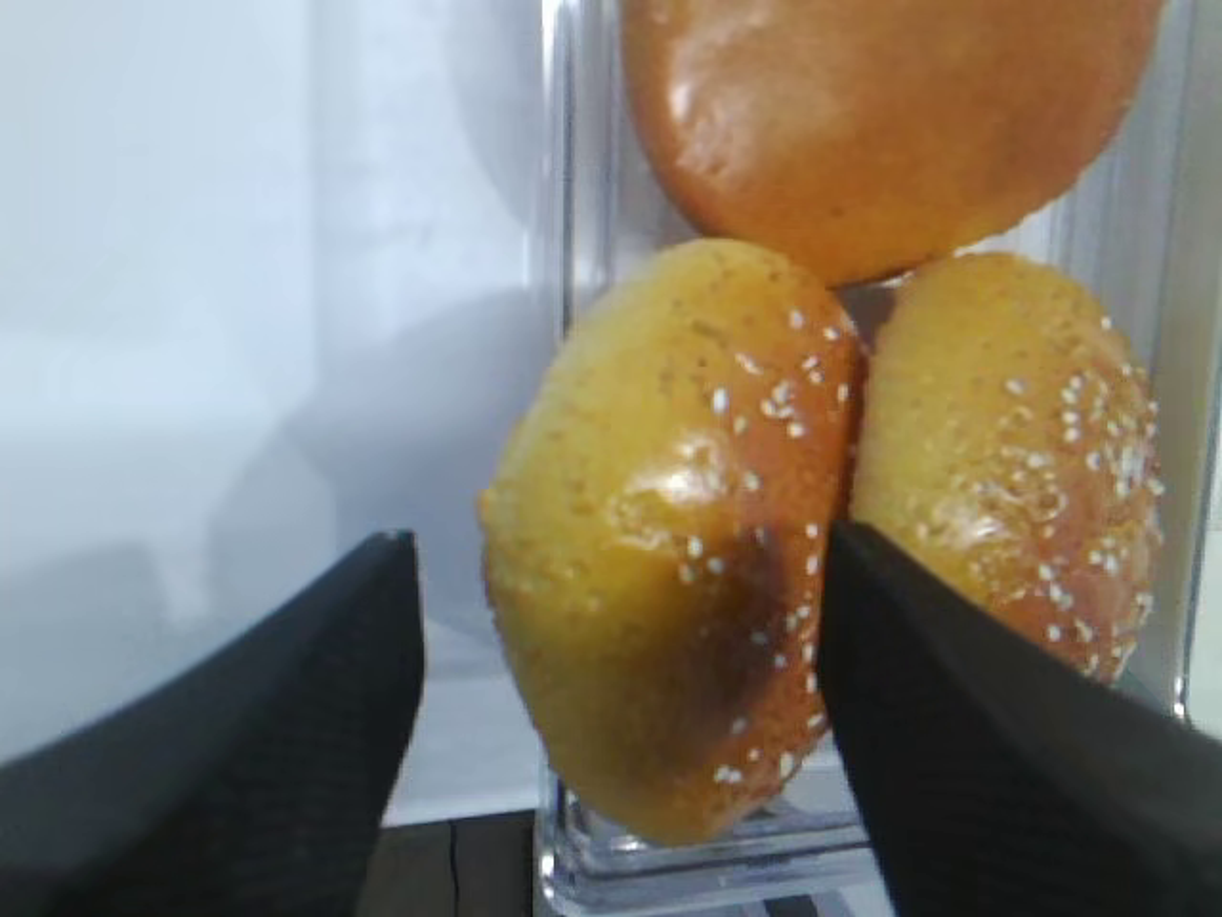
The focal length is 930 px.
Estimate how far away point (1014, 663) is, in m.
0.08
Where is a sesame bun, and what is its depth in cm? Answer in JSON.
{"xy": [669, 537], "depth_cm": 11.8}
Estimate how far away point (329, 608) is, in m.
0.10
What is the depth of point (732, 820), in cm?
14.0
